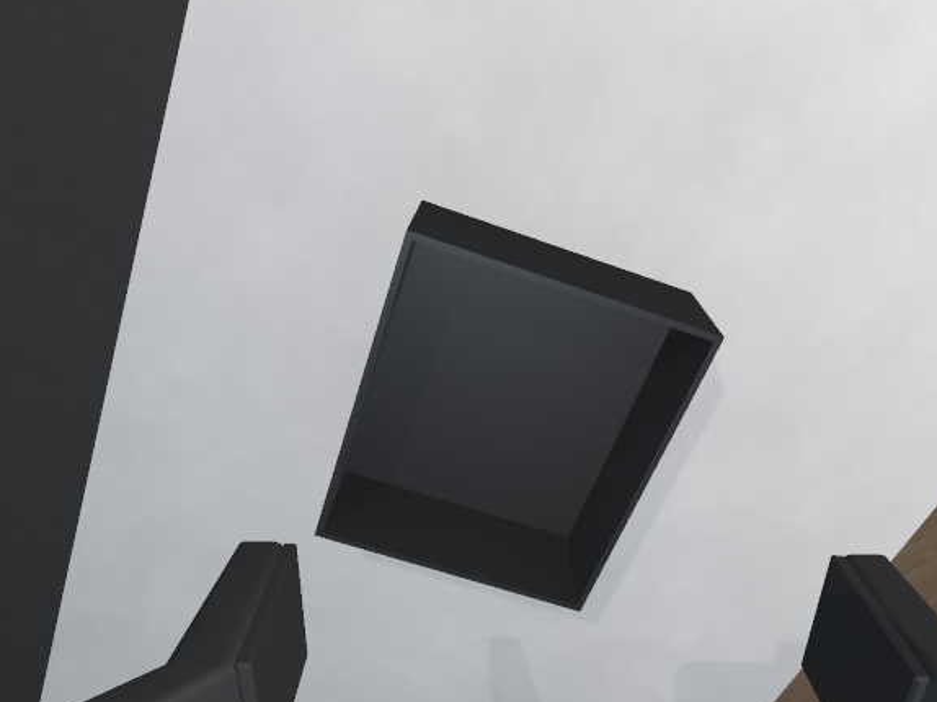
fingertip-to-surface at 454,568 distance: 5 in
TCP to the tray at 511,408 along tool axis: 6 in
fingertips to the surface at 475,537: 6 in
